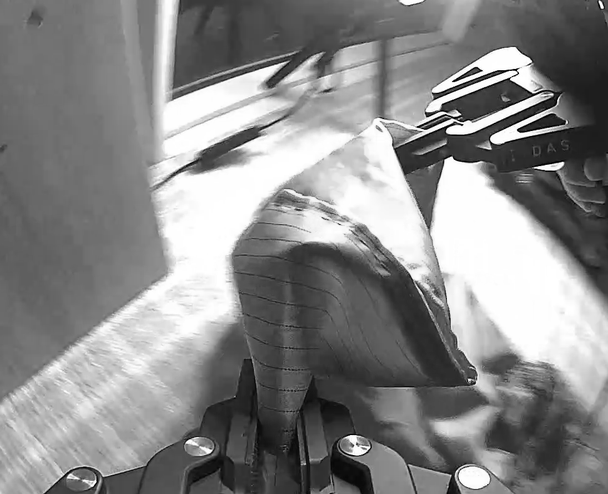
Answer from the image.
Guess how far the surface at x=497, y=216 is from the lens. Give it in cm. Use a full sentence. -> Measured from the camera, the surface at x=497, y=216 is 42.6 centimeters away.
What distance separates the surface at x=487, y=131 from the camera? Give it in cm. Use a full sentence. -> The surface at x=487, y=131 appears at a camera distance of 16.9 centimeters.
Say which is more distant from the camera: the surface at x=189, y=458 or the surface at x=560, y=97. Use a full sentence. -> Seen from the camera, of the surface at x=189, y=458 and the surface at x=560, y=97 the further one is the surface at x=560, y=97.
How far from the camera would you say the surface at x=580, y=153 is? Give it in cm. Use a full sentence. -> By my estimate, the surface at x=580, y=153 is 14.3 centimeters from the camera.
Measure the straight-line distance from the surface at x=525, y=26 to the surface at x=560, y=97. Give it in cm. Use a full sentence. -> The surface at x=525, y=26 and the surface at x=560, y=97 sit about 3.7 centimeters from each other.
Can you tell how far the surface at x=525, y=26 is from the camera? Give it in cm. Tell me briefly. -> The depth of the surface at x=525, y=26 is 13.3 centimeters.
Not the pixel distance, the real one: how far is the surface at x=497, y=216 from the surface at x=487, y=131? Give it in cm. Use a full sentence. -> The distance separating the surface at x=497, y=216 and the surface at x=487, y=131 is roughly 29.5 centimeters.
